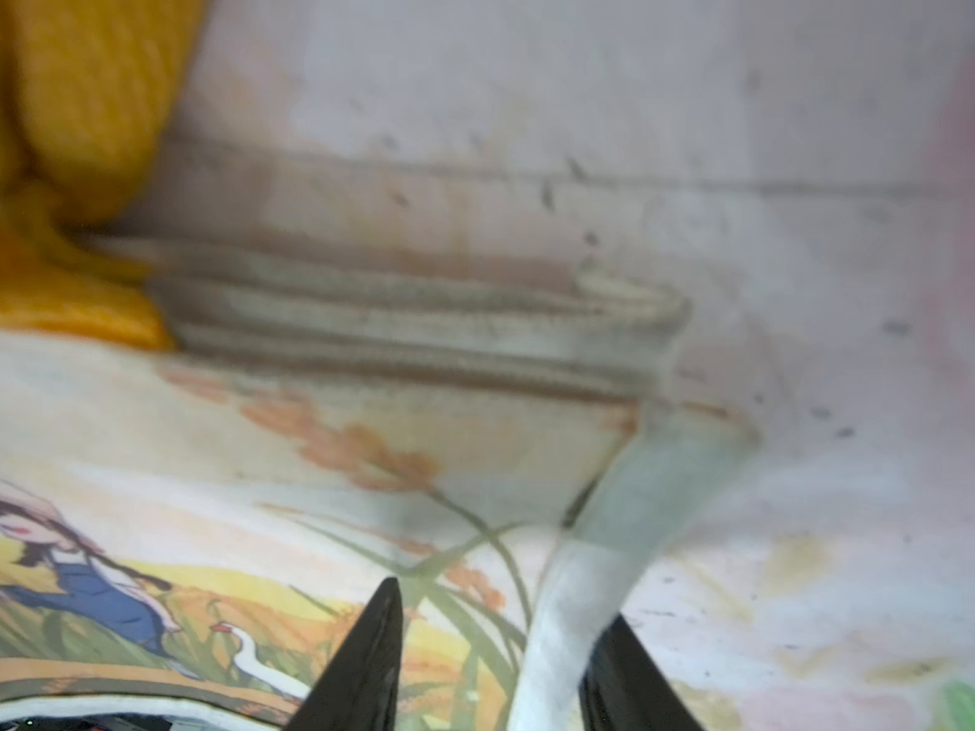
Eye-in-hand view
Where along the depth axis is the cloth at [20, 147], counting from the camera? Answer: The camera depth at the cloth at [20, 147] is 5.4 centimeters.
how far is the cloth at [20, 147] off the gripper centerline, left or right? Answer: The lateral move that lines the hand up with the cloth at [20, 147] is 6.1 centimeters left.
